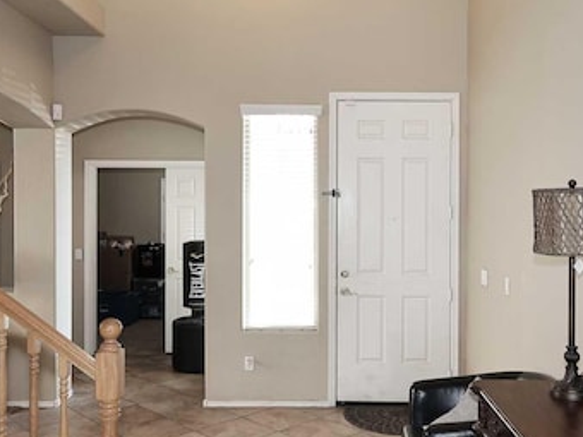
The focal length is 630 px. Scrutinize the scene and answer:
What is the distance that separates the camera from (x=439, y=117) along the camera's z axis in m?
4.90

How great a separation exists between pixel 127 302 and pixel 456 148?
537cm

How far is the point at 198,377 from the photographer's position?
591cm

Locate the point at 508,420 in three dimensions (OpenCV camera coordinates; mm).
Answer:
(715, 666, 2038)

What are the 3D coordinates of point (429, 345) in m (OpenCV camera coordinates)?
(1.10, 1.01, 4.96)

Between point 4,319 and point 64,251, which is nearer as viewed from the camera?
point 4,319

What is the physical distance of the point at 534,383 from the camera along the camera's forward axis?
250 cm

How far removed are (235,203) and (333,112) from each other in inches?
41.6

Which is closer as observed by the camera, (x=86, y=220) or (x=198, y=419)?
(x=198, y=419)

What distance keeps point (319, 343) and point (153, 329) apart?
392 cm

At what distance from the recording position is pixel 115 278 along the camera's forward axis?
362 inches

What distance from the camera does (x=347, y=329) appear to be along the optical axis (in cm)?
499

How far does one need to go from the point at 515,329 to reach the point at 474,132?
1666 millimetres

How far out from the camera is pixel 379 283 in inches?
196

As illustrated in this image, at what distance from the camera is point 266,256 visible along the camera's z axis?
16.6 ft

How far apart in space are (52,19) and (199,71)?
1.10 m

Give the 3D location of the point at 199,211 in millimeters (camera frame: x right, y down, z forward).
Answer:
(-981, -76, 6773)

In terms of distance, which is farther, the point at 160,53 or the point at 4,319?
the point at 160,53

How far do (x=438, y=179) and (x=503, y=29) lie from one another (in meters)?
1.39

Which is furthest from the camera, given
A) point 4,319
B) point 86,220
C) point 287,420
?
point 86,220

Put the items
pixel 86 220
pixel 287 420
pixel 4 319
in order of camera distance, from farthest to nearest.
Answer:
pixel 86 220
pixel 287 420
pixel 4 319

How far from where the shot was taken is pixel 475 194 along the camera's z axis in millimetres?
4613

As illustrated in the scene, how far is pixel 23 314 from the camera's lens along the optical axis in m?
2.34
